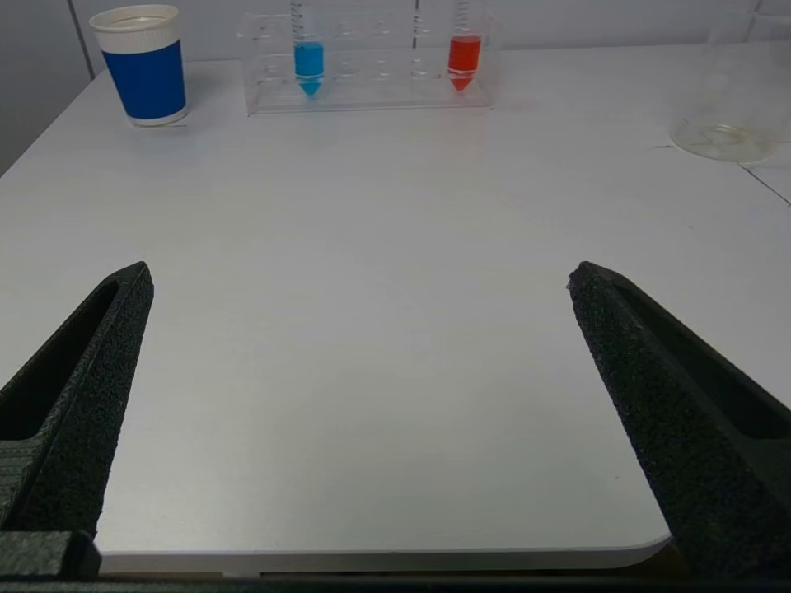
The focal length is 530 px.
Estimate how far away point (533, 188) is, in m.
0.406
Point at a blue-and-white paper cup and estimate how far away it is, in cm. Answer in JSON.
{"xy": [138, 31], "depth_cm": 45.6}
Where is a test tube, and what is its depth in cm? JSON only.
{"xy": [307, 46], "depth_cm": 50.2}
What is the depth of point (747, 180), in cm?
40.4
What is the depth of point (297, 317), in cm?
30.8
